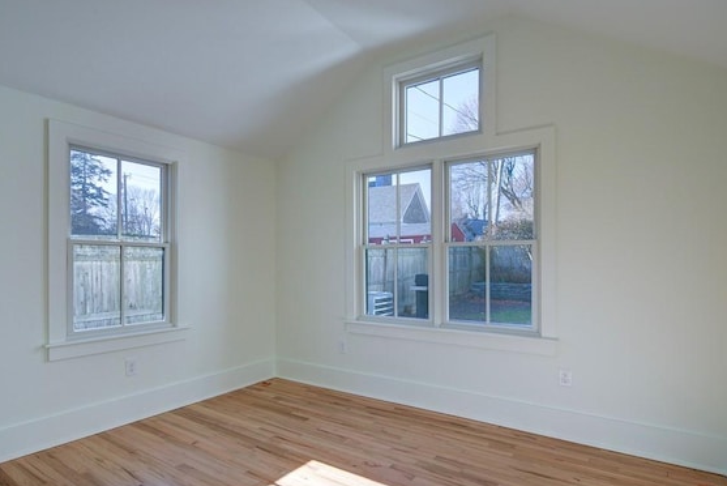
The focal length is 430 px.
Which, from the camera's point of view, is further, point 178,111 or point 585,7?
point 178,111

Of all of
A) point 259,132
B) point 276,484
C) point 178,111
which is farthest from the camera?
point 259,132

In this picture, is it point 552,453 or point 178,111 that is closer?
point 552,453

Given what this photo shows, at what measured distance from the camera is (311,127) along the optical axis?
14.1ft

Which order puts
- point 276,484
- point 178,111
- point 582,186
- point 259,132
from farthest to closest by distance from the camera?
point 259,132
point 178,111
point 582,186
point 276,484

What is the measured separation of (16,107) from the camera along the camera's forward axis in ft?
9.16

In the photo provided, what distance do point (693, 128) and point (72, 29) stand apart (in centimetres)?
375

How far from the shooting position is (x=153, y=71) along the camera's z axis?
302 cm

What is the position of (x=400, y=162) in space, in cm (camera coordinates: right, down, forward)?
(32, -70, 372)

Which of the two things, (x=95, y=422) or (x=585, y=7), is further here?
(x=95, y=422)

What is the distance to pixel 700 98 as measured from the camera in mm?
2503

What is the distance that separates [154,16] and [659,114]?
3193 mm

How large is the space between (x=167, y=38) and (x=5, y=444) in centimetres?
275

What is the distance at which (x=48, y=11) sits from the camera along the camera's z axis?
240 cm

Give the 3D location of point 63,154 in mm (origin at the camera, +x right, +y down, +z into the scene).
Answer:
(-2077, -612, 3006)

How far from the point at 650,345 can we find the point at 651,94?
158cm

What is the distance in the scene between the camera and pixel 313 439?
3.00 meters

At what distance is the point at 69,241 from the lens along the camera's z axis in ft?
10.0

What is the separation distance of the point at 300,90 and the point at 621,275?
9.62 feet

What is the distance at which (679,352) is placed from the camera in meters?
2.57

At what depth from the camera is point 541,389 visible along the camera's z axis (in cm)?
303

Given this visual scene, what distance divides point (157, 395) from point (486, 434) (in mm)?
2601

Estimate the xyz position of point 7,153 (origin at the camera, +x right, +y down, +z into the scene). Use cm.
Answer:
(-225, -57, 275)
